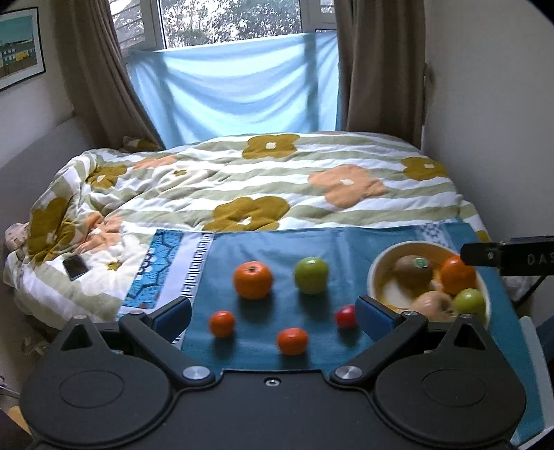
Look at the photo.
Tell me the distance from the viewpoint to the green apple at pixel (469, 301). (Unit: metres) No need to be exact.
0.26 m
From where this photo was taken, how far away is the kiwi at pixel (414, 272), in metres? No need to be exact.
0.33 m
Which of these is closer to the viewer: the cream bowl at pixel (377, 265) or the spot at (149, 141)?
the cream bowl at pixel (377, 265)
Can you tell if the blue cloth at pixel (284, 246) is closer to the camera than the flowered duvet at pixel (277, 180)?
yes
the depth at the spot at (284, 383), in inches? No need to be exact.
2 in
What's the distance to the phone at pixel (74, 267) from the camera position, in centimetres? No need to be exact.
71 cm
